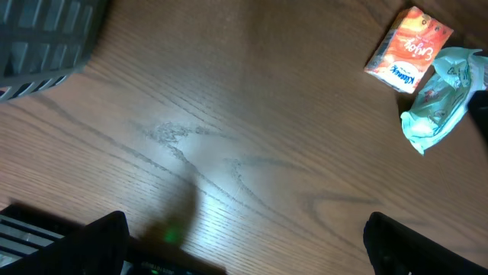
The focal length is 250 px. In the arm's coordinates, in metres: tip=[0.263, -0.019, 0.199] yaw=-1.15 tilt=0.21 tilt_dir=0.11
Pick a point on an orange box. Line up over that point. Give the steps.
Orange box: pixel (417, 35)
Where the gripper would land: (233, 120)
Error right in the image: about 0.188 m
Error up in the image: about 0.094 m
Image right, in the arm's axes = (cos(yaw), sin(yaw)) = (cos(-1.15), sin(-1.15)) = (0.408, -0.913)
Image up, in the arm's axes = (-sin(yaw), cos(yaw)) = (0.913, 0.408)
Move = error right * image right + error up * image up = 0.188 * (0.408, -0.913) + 0.094 * (0.913, 0.408) = (0.163, -0.133) m
Goal = tip + move = (0.263, -0.019) + (0.163, -0.133) = (0.426, -0.152) m
Distance to move = sqrt(0.163^2 + (-0.133)^2) = 0.210 m
Lined up to begin with (within 0.02 m)? 0.210 >= 0.02, so no
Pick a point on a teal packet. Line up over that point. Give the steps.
Teal packet: pixel (436, 113)
Where the gripper would land: (233, 120)
Error right in the image: about 0.225 m
Error up in the image: about 0.015 m
Image right, in the arm's axes = (cos(yaw), sin(yaw)) = (cos(-1.15), sin(-1.15)) = (0.408, -0.913)
Image up, in the arm's axes = (-sin(yaw), cos(yaw)) = (0.913, 0.408)
Move = error right * image right + error up * image up = 0.225 * (0.408, -0.913) + 0.015 * (0.913, 0.408) = (0.105, -0.199) m
Goal = tip + move = (0.263, -0.019) + (0.105, -0.199) = (0.368, -0.218) m
Distance to move = sqrt(0.105^2 + (-0.199)^2) = 0.225 m
Lined up to begin with (within 0.02 m)? 0.225 >= 0.02, so no
